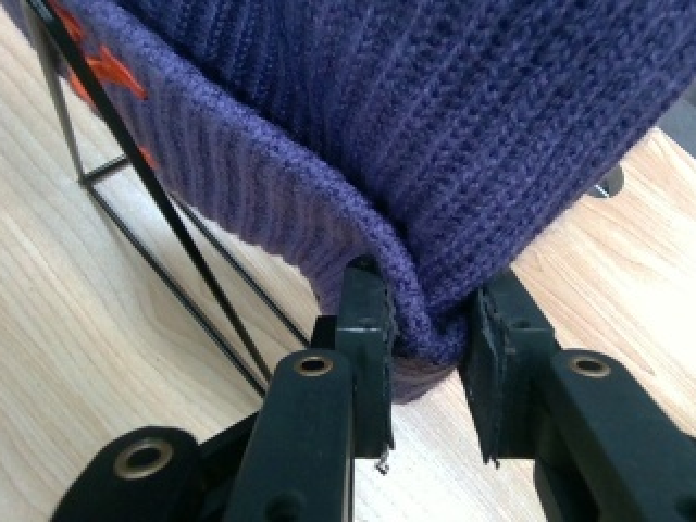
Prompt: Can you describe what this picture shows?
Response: A black gripper pinches the folded edge of a purple ribbed knit item with some orange stitching, next to a black wire frame on a light wood-grain surface.

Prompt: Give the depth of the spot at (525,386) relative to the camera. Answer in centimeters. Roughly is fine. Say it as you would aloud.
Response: Seven centimetres

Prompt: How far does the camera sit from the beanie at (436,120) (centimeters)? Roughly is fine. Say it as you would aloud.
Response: Seven centimetres

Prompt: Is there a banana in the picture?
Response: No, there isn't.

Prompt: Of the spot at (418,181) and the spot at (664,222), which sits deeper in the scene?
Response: The spot at (664,222)

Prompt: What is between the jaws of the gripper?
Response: Purple knitted fabric

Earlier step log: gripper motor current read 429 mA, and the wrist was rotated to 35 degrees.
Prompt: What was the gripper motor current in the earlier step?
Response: The gripper motor current was 429 mA.

